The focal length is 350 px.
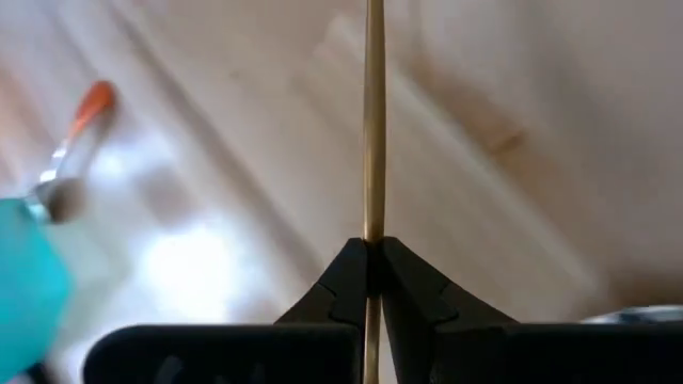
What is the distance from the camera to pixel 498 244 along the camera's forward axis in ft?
0.396

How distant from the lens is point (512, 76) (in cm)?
10.8

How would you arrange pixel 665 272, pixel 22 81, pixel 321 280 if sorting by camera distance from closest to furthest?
pixel 321 280, pixel 665 272, pixel 22 81

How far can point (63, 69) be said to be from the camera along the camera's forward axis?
243mm

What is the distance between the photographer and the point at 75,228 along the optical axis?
0.288 m

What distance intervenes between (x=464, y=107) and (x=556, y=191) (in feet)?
0.130

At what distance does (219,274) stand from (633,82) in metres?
0.203

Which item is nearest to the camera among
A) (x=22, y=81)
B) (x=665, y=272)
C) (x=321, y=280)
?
(x=321, y=280)

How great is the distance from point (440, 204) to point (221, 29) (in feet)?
0.423

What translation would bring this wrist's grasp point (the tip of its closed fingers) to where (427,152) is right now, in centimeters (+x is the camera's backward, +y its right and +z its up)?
(-1.7, 2.0, 3.5)

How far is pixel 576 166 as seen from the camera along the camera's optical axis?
10.4 centimetres

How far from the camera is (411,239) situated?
0.449ft

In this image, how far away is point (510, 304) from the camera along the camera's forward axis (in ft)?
0.404

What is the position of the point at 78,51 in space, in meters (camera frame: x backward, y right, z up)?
(-0.228, -0.177, 0.096)

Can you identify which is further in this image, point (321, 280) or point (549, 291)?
point (549, 291)

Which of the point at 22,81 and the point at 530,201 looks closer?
the point at 530,201

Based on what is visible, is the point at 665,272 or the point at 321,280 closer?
the point at 321,280

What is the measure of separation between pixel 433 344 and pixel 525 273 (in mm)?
76

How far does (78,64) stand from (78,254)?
163 mm

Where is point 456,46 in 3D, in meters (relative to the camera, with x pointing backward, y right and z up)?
(-0.114, 0.037, 0.049)

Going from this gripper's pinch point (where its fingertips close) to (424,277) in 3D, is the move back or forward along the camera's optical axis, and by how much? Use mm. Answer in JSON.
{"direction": "back", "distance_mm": 33}

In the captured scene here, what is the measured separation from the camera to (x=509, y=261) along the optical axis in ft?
0.394

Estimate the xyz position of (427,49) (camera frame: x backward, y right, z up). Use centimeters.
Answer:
(-11.9, 2.9, 5.0)

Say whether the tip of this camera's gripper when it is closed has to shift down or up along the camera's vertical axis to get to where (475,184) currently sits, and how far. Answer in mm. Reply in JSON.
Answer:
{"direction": "up", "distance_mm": 23}

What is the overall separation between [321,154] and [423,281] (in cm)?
8.7

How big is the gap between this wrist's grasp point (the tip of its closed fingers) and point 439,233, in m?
0.034

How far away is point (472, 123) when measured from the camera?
117 mm
